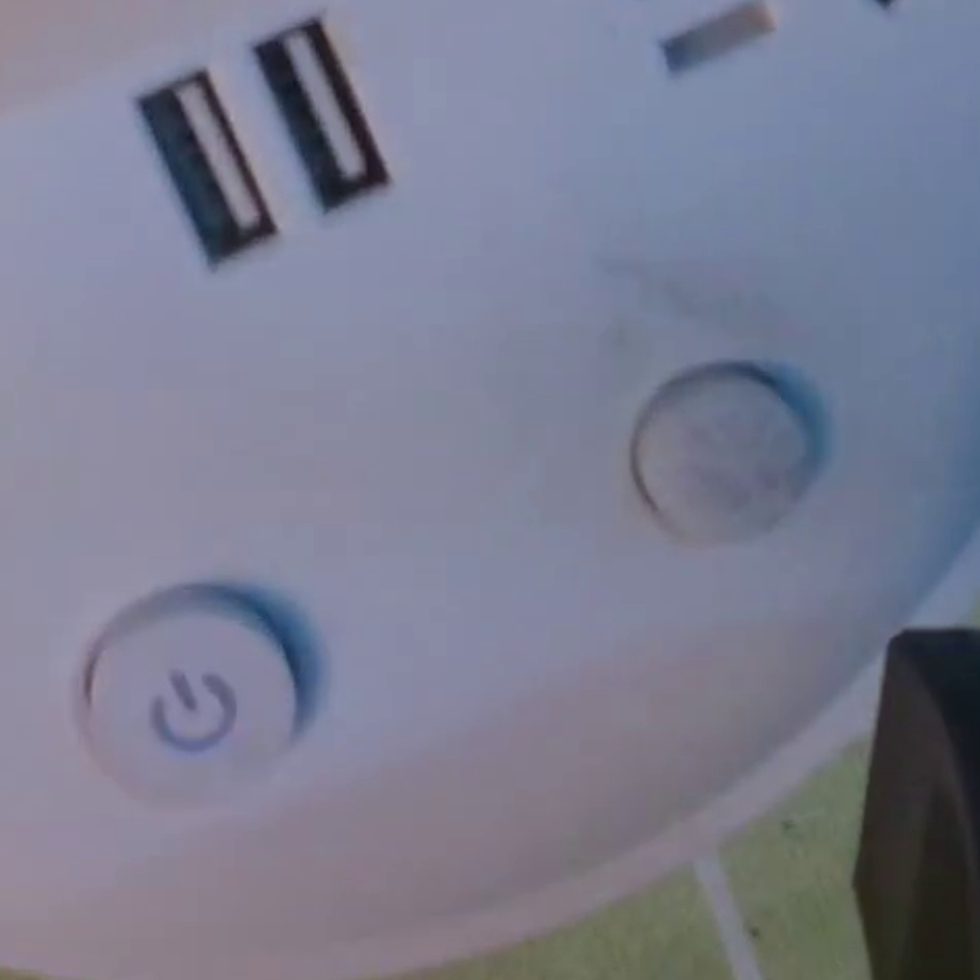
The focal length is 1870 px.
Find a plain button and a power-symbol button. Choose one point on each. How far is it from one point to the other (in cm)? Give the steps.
Plain button: at (727, 451), depth: about 13.9 cm
Power-symbol button: at (194, 711), depth: about 13.9 cm
Difference in the image plane: about 4.4 cm
Depth difference = 13.9 - 13.9 = 0.0 cm
Straight-line distance = sqrt(difference in the image plane^2 + depth difference^2) = sqrt(4.4^2 + 0.0^2) = 4.4 cm
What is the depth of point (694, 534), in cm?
14.1
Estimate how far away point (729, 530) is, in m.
0.141
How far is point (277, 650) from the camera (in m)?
0.138
